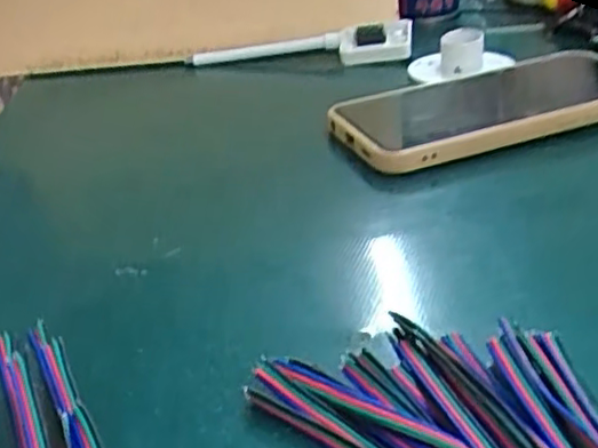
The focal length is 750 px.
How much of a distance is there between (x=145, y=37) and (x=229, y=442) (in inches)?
13.06

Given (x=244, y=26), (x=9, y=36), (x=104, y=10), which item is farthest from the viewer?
(x=9, y=36)

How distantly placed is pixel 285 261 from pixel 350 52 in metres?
0.212

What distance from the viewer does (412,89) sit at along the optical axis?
388mm

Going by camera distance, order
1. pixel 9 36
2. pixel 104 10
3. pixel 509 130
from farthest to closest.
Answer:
pixel 9 36, pixel 104 10, pixel 509 130

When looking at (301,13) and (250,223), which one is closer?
(301,13)

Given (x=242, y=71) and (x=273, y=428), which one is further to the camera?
(x=242, y=71)

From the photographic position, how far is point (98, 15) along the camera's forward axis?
43.5 cm

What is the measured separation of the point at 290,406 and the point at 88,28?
1.096ft

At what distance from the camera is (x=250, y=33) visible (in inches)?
19.36

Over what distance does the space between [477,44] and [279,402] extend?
0.261 m

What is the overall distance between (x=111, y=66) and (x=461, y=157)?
0.967 ft

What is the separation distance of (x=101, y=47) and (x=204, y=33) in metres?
0.069

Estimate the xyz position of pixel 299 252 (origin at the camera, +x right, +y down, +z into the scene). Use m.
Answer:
(0.000, 0.022, 0.601)

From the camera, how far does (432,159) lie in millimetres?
331

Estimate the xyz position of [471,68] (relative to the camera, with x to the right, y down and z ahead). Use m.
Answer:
(0.094, -0.085, 0.410)

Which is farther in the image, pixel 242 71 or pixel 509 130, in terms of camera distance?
pixel 242 71

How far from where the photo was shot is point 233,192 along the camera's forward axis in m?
0.556

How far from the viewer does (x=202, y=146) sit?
0.512m

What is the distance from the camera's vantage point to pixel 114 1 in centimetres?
40.0

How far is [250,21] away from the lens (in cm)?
45.7

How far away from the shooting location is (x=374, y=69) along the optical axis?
1.528 ft

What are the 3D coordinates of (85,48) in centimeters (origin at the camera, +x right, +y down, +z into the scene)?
(-14.5, -11.9, 51.0)
